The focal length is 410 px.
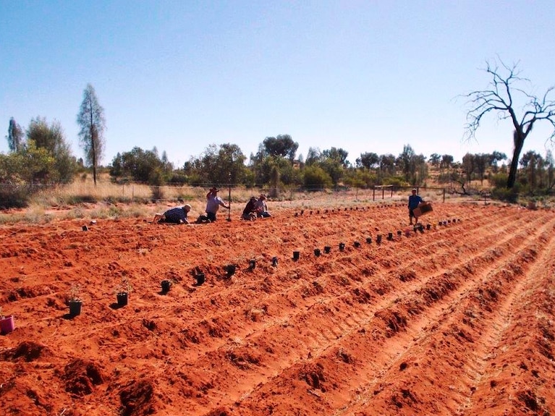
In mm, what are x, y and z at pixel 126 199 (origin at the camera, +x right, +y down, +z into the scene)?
(-7690, -443, 20889)

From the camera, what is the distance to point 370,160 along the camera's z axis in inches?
2990

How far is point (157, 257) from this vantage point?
8.76m

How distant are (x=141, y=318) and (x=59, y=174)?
20.5m

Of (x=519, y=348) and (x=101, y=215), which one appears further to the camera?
(x=101, y=215)

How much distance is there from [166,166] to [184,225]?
3309 cm

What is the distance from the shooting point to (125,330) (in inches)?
207

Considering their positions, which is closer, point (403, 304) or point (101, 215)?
point (403, 304)

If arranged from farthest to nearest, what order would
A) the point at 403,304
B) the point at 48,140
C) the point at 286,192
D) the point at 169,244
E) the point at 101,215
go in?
the point at 286,192, the point at 48,140, the point at 101,215, the point at 169,244, the point at 403,304

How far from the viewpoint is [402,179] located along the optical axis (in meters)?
49.5

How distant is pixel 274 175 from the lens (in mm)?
35254

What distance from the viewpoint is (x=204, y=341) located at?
5213 mm

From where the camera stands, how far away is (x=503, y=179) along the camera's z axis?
135 ft

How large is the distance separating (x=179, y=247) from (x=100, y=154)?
59.4 ft

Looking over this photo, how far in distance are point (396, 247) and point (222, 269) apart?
218 inches

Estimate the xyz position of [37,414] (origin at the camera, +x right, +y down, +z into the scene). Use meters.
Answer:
(-2.08, 1.79, 3.55)

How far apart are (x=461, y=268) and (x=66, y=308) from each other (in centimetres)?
830

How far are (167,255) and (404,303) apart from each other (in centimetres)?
510

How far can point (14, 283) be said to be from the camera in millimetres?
6679

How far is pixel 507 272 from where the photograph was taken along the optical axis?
949 cm

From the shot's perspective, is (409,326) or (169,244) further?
(169,244)

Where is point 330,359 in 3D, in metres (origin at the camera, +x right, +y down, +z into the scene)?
(0.64, 1.82, 4.90)

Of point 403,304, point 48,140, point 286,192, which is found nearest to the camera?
point 403,304
